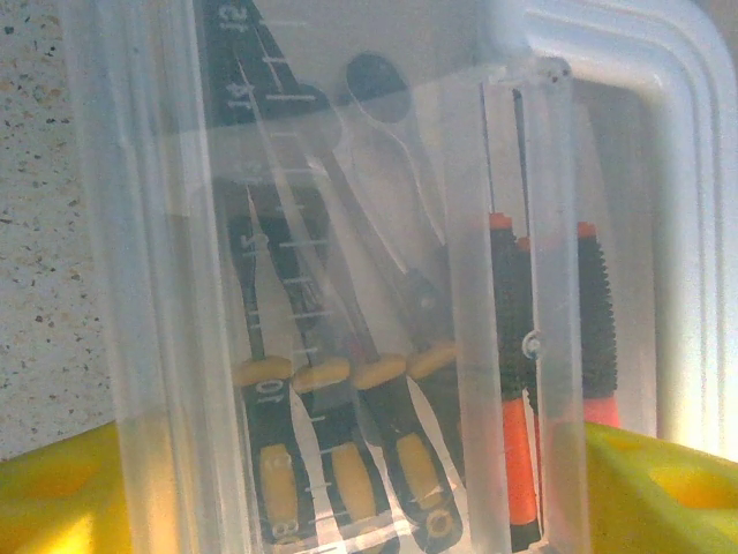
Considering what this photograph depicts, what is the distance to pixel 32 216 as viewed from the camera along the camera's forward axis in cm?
15.6

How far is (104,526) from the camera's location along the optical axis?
60mm

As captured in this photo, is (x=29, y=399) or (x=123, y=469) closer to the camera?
(x=123, y=469)

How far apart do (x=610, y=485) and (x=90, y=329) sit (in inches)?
6.61

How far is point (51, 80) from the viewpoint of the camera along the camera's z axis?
155 mm

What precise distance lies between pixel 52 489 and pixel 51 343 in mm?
112

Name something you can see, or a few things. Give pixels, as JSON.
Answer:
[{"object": "screwdrivers", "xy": [385, 449]}]

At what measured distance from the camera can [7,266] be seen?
155 millimetres

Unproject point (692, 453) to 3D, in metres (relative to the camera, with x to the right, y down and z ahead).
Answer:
(0.053, 0.029, 0.073)

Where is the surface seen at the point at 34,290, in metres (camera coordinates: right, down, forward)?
(-0.119, 0.005, 0.157)

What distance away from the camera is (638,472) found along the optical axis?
6.7cm

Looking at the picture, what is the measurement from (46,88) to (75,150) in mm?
23

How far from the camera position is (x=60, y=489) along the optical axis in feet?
0.227

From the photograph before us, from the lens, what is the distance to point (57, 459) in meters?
0.071

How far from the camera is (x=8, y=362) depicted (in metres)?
0.157

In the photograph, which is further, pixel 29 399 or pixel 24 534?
pixel 29 399

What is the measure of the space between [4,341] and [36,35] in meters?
0.107
